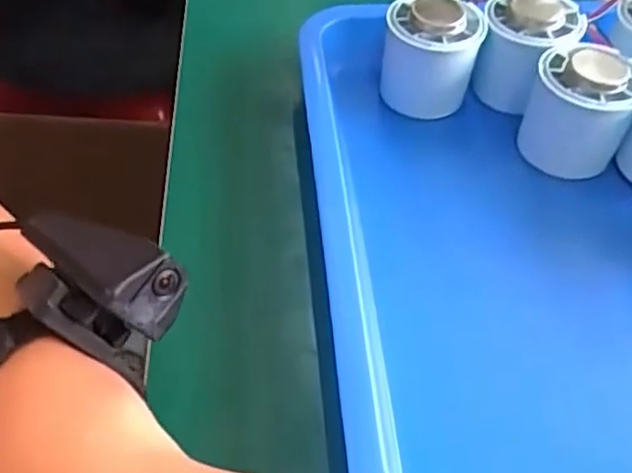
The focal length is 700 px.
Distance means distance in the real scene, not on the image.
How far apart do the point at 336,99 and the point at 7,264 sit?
9.23 inches

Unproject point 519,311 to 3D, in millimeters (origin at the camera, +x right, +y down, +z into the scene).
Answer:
(127, 47, 450)

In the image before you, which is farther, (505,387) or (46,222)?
(505,387)

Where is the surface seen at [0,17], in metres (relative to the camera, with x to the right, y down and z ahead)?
(-0.396, -0.275, 0.857)

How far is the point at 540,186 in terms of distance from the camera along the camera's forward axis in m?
0.409

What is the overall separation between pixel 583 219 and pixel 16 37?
0.764 meters

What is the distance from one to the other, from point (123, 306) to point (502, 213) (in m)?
0.271

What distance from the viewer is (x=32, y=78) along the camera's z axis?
0.933 metres

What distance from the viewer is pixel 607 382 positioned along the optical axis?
41.9cm

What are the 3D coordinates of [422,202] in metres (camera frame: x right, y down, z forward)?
(0.068, -0.022, 0.455)

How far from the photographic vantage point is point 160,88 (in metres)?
0.935

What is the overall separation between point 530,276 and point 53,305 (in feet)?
0.986

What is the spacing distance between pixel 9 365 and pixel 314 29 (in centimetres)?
27.6

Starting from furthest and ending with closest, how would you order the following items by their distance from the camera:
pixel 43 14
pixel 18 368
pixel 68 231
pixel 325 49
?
pixel 43 14 > pixel 325 49 > pixel 68 231 > pixel 18 368

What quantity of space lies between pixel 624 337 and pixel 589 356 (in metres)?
0.025

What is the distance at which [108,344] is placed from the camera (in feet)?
0.819

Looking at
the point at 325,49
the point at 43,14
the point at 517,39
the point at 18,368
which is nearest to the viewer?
the point at 18,368

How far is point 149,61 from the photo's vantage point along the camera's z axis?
0.893 m

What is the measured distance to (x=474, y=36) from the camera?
379mm

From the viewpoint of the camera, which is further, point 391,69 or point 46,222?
point 391,69

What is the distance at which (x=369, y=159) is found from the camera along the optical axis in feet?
1.488

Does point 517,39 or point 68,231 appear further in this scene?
point 517,39

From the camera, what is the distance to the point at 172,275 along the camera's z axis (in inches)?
9.57
